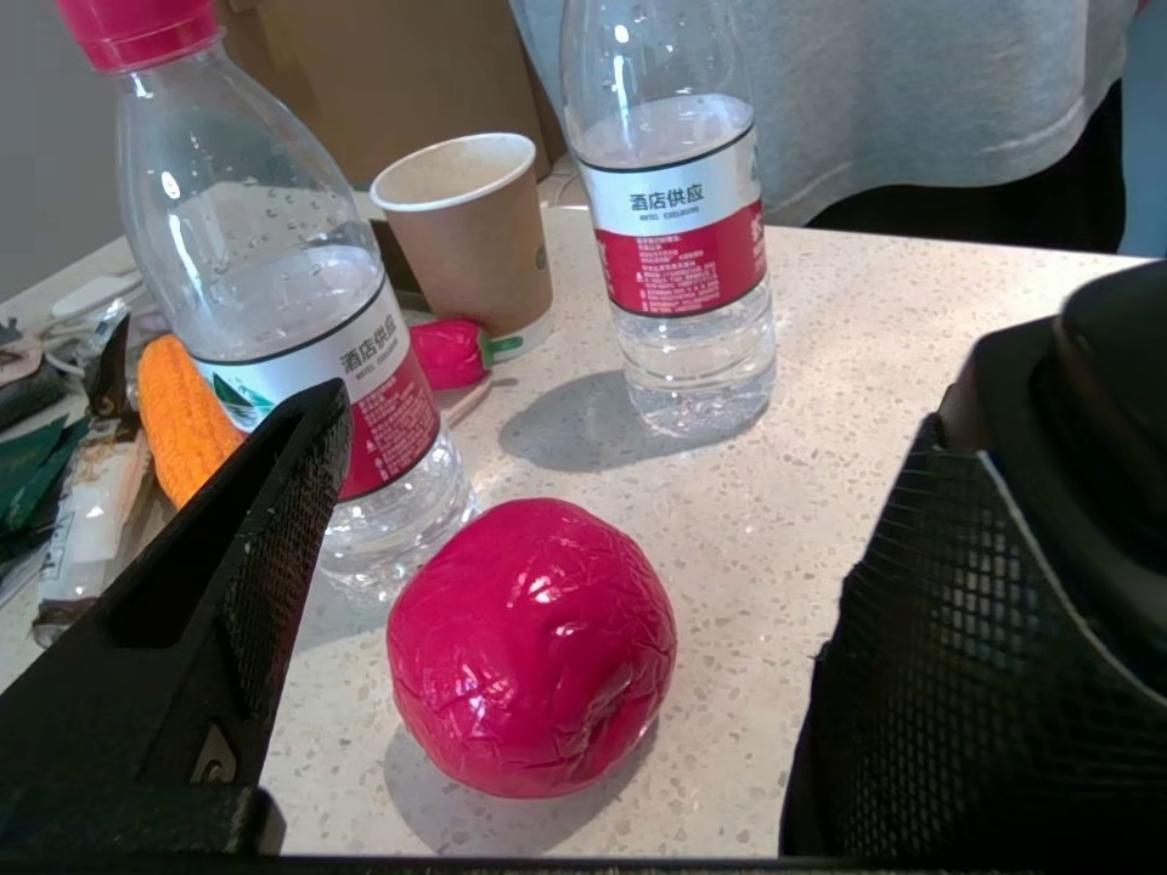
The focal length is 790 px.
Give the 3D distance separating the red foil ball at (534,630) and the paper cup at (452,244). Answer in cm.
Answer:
21.9 cm
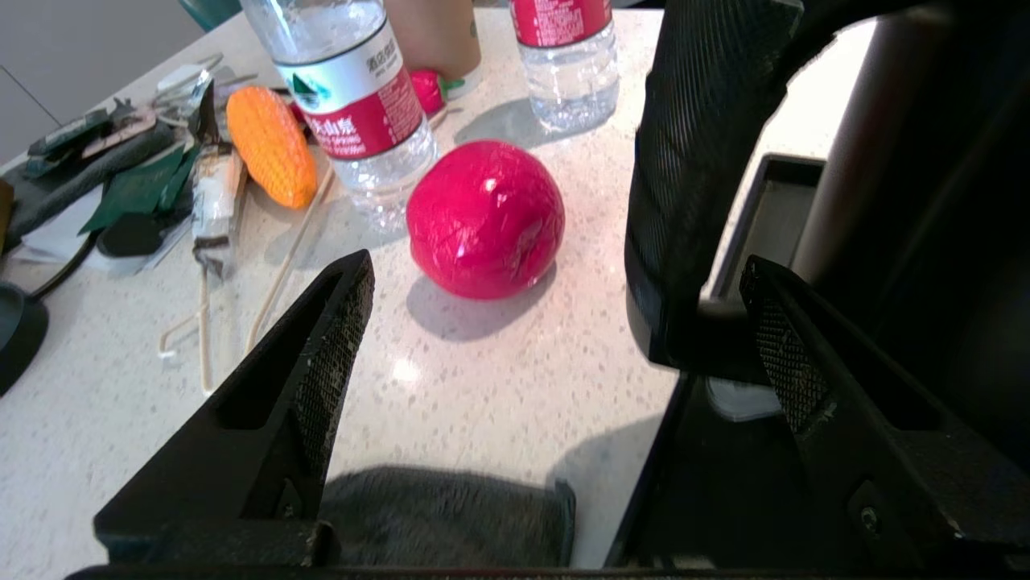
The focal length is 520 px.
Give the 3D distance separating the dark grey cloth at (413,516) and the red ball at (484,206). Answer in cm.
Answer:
13.6 cm
